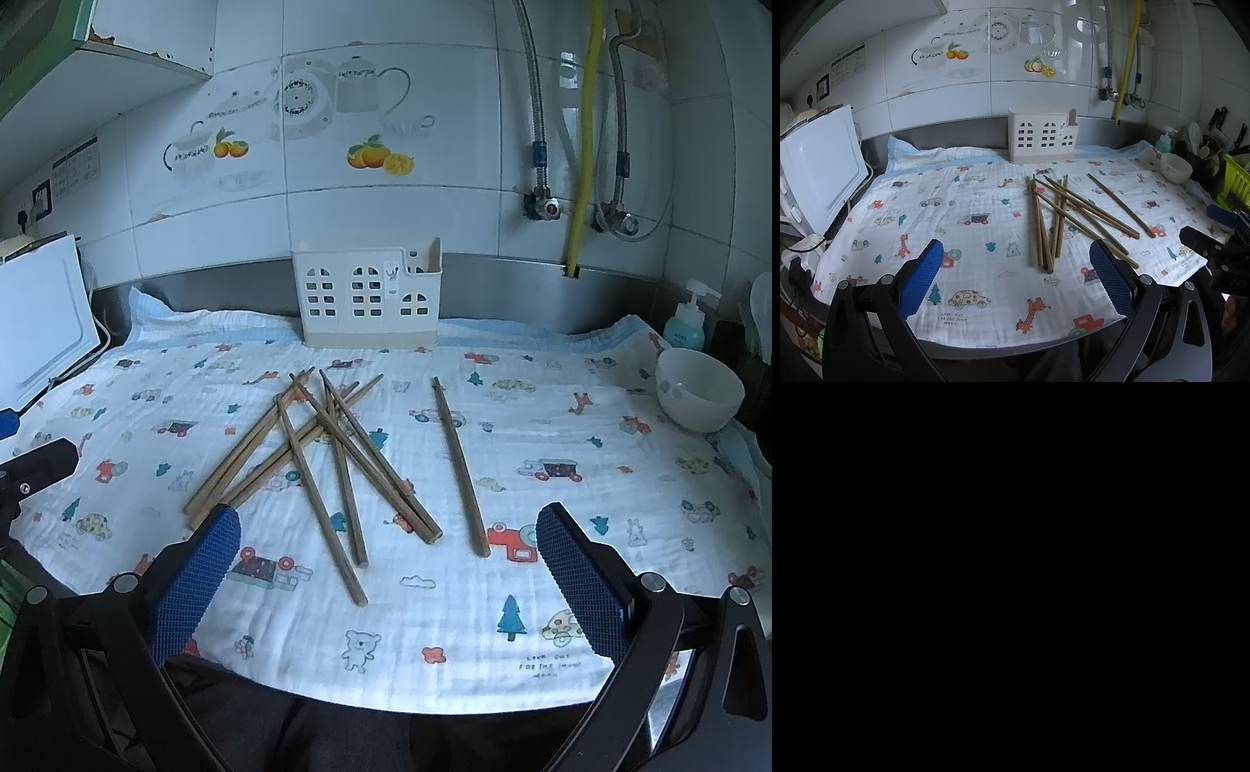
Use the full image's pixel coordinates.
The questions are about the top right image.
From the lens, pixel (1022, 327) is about 6.3 inches away.
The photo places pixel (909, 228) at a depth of 11.1 inches.
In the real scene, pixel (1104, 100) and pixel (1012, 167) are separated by 16.1 inches, point to point.
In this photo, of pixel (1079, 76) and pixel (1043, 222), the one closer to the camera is pixel (1043, 222).
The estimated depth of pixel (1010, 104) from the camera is 19.7 inches.
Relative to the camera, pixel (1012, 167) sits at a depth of 18.5 inches.
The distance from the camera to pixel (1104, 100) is 20.7 inches.
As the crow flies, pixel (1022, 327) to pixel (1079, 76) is 25.3 inches.
